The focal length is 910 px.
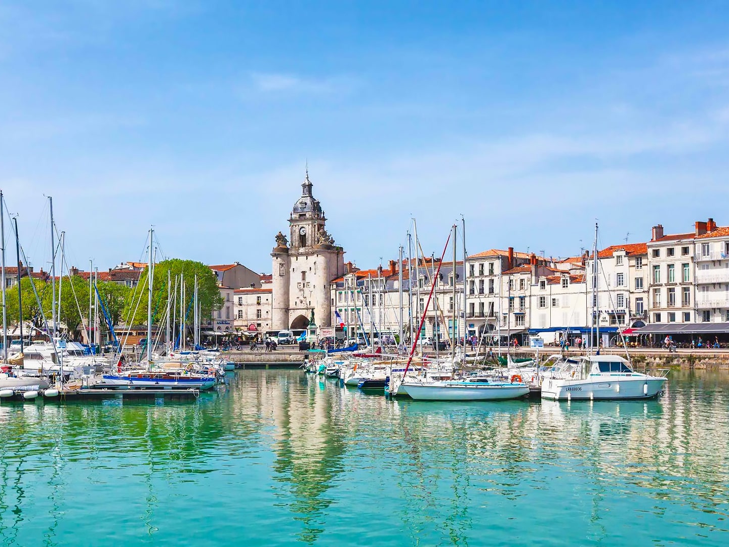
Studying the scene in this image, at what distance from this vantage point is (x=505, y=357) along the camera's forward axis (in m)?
70.0

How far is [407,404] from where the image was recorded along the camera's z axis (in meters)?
41.2

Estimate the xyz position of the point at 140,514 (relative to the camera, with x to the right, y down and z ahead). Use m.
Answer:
(-4.84, 5.20, 19.36)

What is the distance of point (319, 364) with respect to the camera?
68.6 meters

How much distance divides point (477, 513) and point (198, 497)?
646 centimetres

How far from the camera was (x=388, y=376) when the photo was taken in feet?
157

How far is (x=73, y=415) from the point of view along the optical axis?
119 feet

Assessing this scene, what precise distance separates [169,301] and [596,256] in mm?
29421

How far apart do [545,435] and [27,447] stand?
17.0 m

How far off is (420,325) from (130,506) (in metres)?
22.9

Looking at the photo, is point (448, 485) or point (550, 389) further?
point (550, 389)

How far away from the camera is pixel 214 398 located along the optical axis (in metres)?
44.5

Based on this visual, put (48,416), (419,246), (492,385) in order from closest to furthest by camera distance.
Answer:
(48,416)
(492,385)
(419,246)

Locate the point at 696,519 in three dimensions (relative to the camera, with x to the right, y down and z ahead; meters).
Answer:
(6.89, 5.12, 19.23)

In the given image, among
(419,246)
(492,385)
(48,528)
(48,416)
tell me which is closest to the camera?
(48,528)

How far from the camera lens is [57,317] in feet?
229

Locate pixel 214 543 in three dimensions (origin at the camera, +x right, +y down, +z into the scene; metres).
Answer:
(-2.91, 5.23, 17.47)

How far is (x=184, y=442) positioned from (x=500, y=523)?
13.6 m

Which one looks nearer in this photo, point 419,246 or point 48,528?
point 48,528

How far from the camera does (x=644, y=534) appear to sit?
18.2 meters

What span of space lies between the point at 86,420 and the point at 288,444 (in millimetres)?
9989

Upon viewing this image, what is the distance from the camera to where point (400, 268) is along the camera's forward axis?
62637mm

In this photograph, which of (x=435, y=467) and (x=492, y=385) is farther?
(x=492, y=385)
